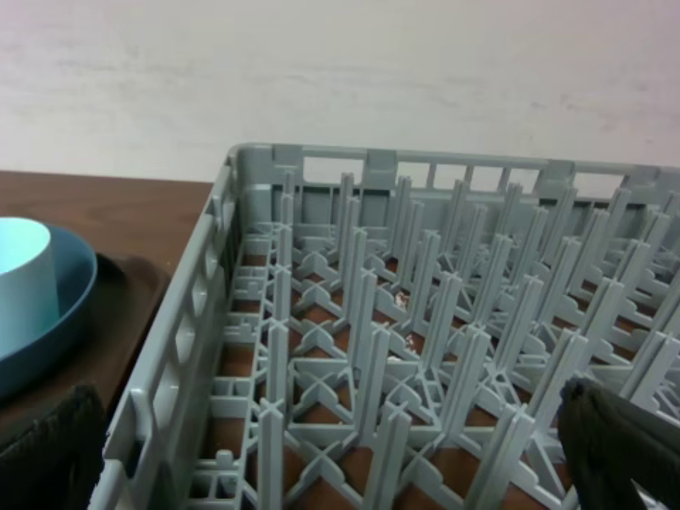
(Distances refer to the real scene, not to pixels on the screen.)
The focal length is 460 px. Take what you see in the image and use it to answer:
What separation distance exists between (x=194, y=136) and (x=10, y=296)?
1.167 ft

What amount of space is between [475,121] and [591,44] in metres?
0.15

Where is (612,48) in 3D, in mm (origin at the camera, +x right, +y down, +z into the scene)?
(313, -237, 536)

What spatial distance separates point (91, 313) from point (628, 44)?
628mm

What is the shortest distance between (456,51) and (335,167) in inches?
7.87

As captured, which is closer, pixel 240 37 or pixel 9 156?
pixel 240 37

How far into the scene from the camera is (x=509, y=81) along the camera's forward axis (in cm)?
55.2

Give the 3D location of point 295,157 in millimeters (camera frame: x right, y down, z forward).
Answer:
(-31, -66, 311)

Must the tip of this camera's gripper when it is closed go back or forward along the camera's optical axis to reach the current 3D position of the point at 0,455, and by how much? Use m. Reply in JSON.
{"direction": "back", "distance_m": 0.030}

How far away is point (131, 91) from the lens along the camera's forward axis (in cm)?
54.3

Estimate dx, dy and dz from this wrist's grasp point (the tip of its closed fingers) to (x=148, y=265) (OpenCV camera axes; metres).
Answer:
(-0.177, -0.024, 0.330)

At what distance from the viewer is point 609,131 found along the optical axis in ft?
1.92

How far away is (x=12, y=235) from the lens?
0.30 m

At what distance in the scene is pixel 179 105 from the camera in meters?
0.55

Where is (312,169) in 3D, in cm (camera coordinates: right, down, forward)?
(-3.7, -11.3, 60.8)

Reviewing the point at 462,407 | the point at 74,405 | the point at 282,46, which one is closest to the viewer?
the point at 74,405

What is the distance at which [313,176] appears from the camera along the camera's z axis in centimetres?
61.2

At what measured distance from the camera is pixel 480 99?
561 millimetres

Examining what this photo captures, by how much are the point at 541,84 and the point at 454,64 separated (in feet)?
0.36

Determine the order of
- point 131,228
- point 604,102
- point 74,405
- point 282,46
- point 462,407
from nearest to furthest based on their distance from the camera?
point 74,405
point 462,407
point 131,228
point 282,46
point 604,102

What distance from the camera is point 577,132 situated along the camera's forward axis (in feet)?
1.92

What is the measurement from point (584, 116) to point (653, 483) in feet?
1.97

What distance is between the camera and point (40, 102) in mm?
544

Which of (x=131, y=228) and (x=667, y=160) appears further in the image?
(x=667, y=160)

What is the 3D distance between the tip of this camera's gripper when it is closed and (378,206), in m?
0.26

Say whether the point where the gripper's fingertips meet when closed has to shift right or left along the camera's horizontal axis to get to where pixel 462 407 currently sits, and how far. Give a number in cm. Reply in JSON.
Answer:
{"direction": "right", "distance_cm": 6.2}
